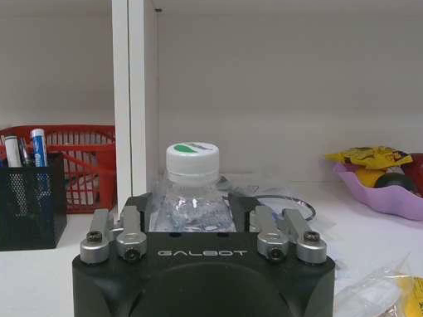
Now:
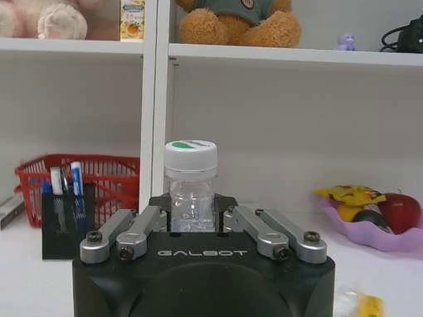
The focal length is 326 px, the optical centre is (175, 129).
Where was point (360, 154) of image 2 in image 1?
[377, 111]
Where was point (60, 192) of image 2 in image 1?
[17, 166]
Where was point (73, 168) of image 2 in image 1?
[33, 135]
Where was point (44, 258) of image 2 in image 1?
[0, 249]
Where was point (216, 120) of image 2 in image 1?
[210, 78]
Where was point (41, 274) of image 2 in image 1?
out of view
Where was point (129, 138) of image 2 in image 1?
[108, 103]
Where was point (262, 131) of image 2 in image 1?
[264, 88]
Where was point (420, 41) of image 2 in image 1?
out of view
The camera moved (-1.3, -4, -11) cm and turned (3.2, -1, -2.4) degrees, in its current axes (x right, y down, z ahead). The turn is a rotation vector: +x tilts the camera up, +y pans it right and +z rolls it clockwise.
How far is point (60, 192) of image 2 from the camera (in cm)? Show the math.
In image 1: (17, 166)
Lens distortion: small
Corrected for the turn = (17, 166) rotated by (-3.2, 1, 2.4) degrees = (21, 178)
Shift in x = 21 − 60 = -39 px
Pixels from centre = 21 − 175 = -154 px
Depth = (focal length × move right − pixels from centre × move ahead) ÷ shift = (326 × (-1.3) − (-154) × (-11)) ÷ (-39) = (-423.8 − 1694) ÷ (-39) = -2117.8 ÷ (-39) = 54.3 cm
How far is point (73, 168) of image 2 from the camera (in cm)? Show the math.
In image 1: (33, 135)
Lens distortion: small
Corrected for the turn = (33, 135) rotated by (-3.2, 1, 2.4) degrees = (39, 147)
Shift in x = 39 − 73 = -34 px
Pixels from centre = 39 − 175 = -136 px
Depth = (focal length × move right − pixels from centre × move ahead) ÷ shift = (326 × (-1.3) − (-136) × (-11)) ÷ (-34) = (-423.8 − 1496) ÷ (-34) = -1919.8 ÷ (-34) = 56.5 cm
